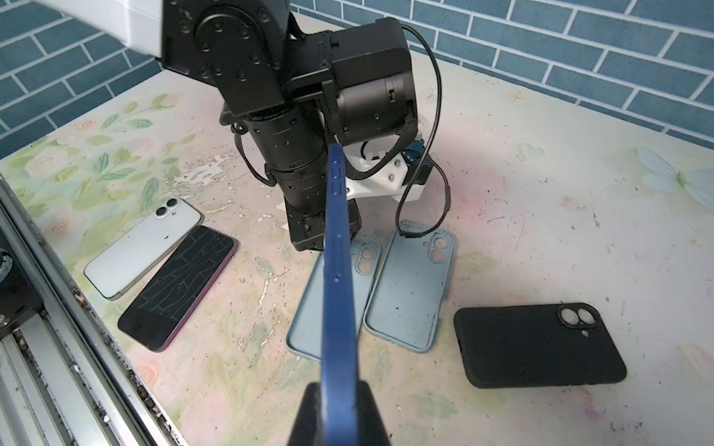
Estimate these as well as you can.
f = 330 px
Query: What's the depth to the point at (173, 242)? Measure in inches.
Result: 16.5 in
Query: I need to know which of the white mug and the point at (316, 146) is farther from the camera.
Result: I can't tell, because I don't see any white mug.
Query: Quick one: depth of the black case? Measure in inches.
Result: 13.8 in
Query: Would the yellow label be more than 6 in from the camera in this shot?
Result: I don't see a yellow label.
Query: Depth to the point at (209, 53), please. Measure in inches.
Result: 6.1 in
